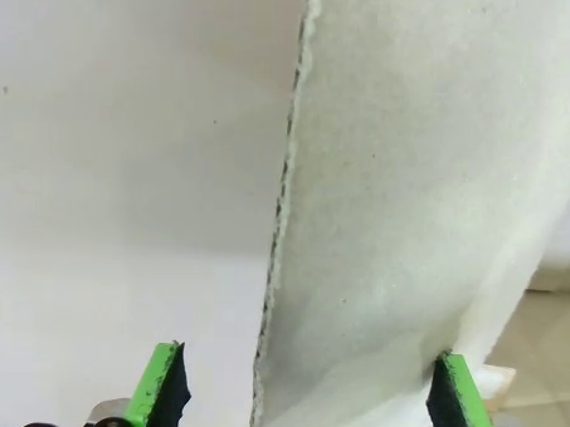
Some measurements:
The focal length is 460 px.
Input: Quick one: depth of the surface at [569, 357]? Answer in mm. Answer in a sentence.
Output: That's 238 mm.
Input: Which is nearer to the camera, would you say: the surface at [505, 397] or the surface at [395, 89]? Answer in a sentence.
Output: The surface at [395, 89] is nearer.
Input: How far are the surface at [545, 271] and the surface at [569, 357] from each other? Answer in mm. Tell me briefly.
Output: Around 72 mm, point to point.
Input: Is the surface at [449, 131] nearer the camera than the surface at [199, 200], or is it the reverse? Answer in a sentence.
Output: It's the surface at [449, 131].
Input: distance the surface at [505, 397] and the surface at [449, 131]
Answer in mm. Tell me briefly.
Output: About 171 mm.
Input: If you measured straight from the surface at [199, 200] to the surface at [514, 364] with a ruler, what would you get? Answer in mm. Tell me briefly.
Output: About 205 mm apart.
